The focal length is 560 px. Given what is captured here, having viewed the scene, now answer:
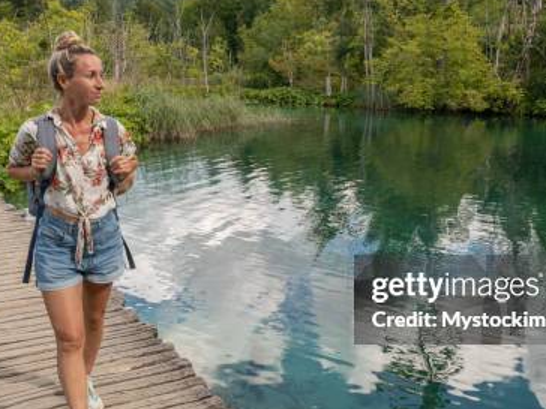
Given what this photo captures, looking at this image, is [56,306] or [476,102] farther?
[476,102]

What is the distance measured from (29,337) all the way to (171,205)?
6417mm

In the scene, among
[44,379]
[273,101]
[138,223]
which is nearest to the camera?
[44,379]

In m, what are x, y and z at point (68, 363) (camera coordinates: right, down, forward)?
(-0.91, 0.70, 2.47)

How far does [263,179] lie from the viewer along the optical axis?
42.4 ft

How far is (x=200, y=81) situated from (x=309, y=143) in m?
24.3

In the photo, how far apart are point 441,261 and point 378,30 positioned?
1277 inches

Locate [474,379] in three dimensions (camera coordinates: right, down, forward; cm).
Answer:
(170, 148, 472)

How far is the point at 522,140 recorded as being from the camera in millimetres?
20465

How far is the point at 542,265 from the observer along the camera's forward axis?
753cm

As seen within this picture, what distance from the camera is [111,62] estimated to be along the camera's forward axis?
26788mm

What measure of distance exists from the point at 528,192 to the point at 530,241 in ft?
12.7

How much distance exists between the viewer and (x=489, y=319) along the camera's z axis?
19.4ft

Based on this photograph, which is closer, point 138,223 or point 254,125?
point 138,223

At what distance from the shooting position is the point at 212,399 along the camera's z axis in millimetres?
3363

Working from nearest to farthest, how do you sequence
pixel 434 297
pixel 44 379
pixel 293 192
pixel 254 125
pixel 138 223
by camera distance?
pixel 44 379 < pixel 434 297 < pixel 138 223 < pixel 293 192 < pixel 254 125

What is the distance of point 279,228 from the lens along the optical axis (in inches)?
355

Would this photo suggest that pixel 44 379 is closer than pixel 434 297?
Yes

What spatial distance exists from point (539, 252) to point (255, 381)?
534cm

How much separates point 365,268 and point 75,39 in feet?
18.0

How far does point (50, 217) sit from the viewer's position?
8.07ft

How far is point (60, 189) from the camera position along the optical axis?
2442 millimetres

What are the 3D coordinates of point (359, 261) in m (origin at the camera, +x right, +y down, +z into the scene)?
(1.17, 0.77, 7.56)
